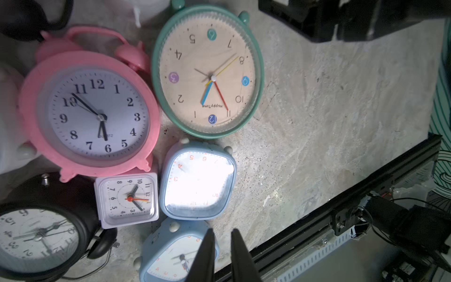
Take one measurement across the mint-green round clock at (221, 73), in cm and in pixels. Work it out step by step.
Real size ≈ 12.7 cm
Opposite edges: (152, 61), (263, 81)
Apparent size = √((263 - 152)² + (81 - 61)²) = 113 px
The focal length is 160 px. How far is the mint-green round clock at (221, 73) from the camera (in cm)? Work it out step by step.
Depth = focal length × real size / apparent size = 160 × 12.7 / 113 = 18.0 cm
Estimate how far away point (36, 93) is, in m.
0.131
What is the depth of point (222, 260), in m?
0.286
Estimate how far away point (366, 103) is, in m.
0.309
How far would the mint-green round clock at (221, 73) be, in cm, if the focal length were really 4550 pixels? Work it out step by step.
Depth = focal length × real size / apparent size = 4550 × 12.7 / 113 = 511.4 cm
